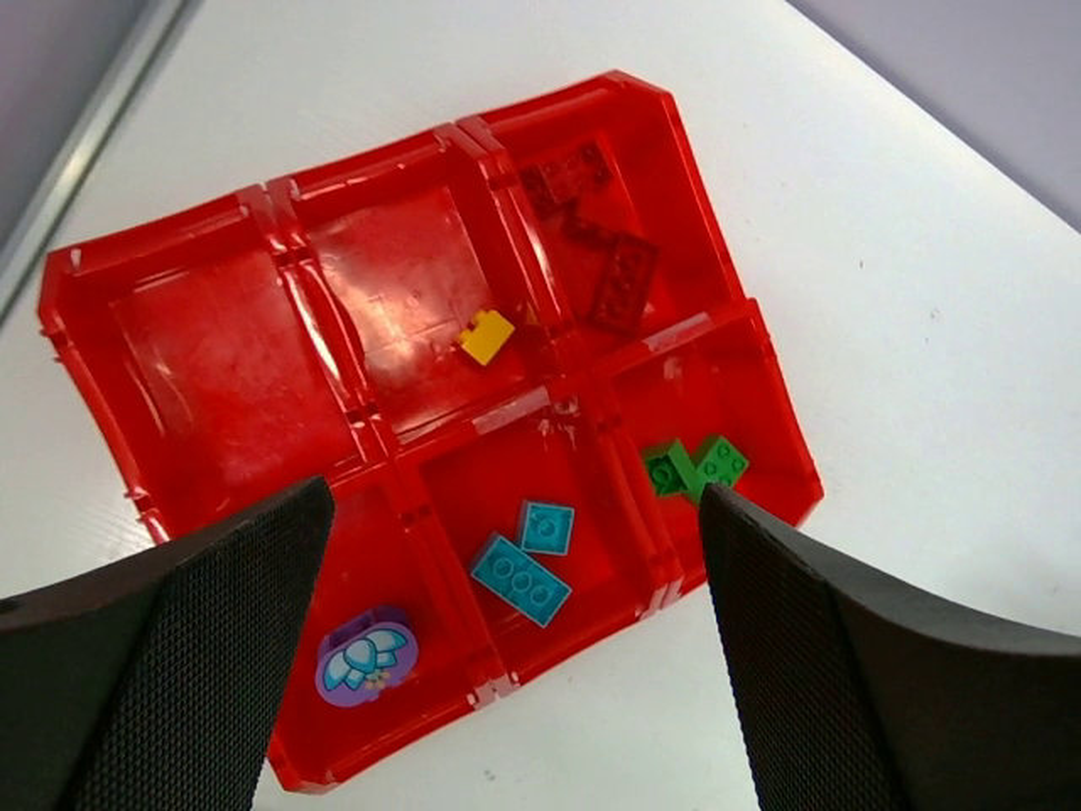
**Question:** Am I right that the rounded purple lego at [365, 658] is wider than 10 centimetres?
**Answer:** No.

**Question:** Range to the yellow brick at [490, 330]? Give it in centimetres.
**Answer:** 41.4

